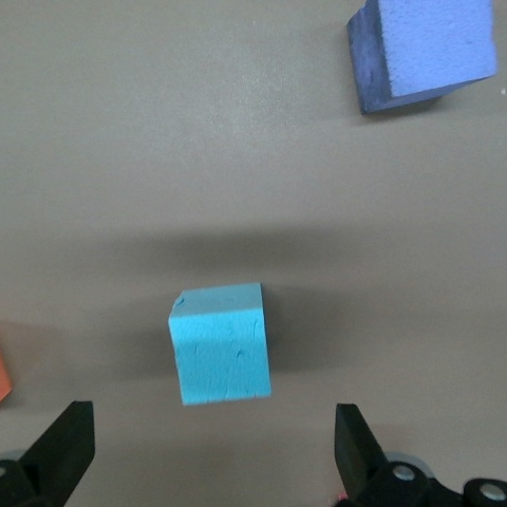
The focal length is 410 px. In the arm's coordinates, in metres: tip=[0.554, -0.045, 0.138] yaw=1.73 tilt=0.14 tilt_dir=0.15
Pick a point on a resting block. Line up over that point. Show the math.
Resting block: at (216, 322)
Spot straight below the gripper: (225, 327)
Offset right in the picture: about -0.006 m
Offset up in the picture: about 0.003 m
Picture right, in the arm's axes = (cos(yaw), sin(yaw)) = (cos(1.73), sin(1.73)) = (-0.159, 0.987)
Picture up, in the arm's axes = (-sin(yaw), cos(yaw)) = (-0.987, -0.159)
Move = offset right * picture right + offset up * picture up = -0.006 * (-0.159, 0.987) + 0.003 * (-0.987, -0.159) = (-0.002, -0.006) m
Target = tip + move = (0.554, -0.045) + (-0.002, -0.006) = (0.552, -0.051) m
Length of the move = sqrt((-0.002)^2 + (-0.006)^2) = 0.006 m
Lined up before moving (within 0.02 m)? 0.006 < 0.02, so yes
